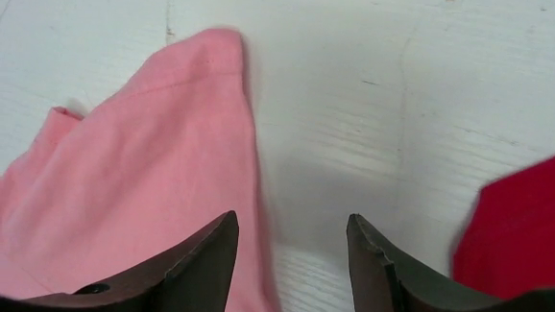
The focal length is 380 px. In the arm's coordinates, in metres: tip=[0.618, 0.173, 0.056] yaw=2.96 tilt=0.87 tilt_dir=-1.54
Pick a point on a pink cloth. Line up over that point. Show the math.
Pink cloth: pixel (111, 186)
Going straight down, the gripper lands at: (310, 212)
Offset right in the picture: about -0.111 m
Offset up in the picture: about 0.010 m
Picture right, in the arm's axes = (cos(yaw), sin(yaw)) = (cos(2.96), sin(2.96)) = (-0.984, 0.181)
Picture up, in the arm's axes = (-sin(yaw), cos(yaw)) = (-0.181, -0.984)
Move = offset right * picture right + offset up * picture up = -0.111 * (-0.984, 0.181) + 0.010 * (-0.181, -0.984) = (0.107, -0.030) m
Target = tip + move = (0.618, 0.173) + (0.107, -0.030) = (0.725, 0.143) m
Length of the move = sqrt(0.107^2 + (-0.030)^2) = 0.111 m
Lined up before the move (within 0.02 m)? 0.111 >= 0.02, so no
